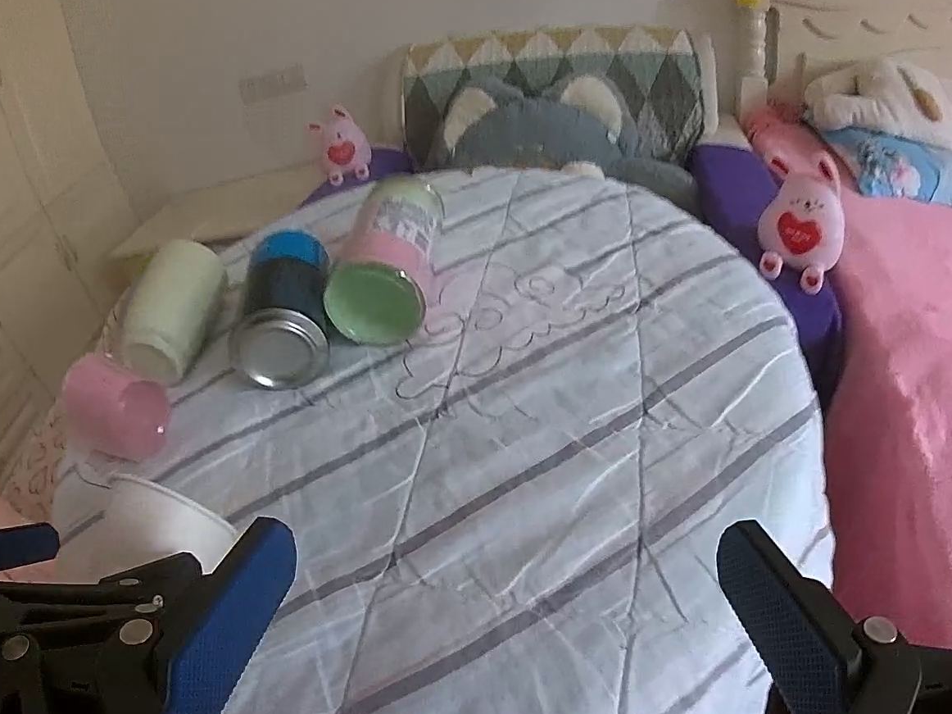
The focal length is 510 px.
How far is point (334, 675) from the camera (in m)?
0.174
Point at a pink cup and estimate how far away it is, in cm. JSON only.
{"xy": [119, 413], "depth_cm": 24.8}
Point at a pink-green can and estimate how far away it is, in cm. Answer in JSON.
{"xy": [378, 284], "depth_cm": 29.5}
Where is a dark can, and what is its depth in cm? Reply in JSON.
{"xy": [278, 339], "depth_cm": 28.0}
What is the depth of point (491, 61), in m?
0.947
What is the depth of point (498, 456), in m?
0.246
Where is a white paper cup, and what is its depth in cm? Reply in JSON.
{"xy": [146, 524], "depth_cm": 16.9}
